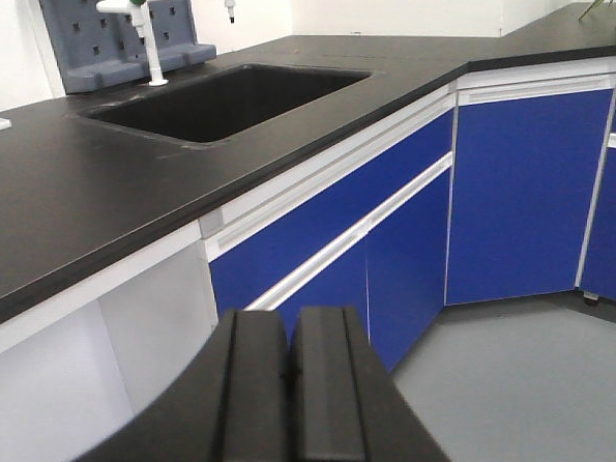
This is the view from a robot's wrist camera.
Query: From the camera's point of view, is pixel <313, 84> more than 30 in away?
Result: Yes.
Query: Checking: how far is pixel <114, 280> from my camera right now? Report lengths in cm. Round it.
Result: 54 cm.
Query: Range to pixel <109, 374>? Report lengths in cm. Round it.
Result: 91 cm.
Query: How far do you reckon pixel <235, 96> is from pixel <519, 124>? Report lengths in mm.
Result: 699 mm.
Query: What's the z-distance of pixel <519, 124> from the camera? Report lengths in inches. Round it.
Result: 48 in.
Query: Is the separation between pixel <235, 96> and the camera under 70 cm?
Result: No.
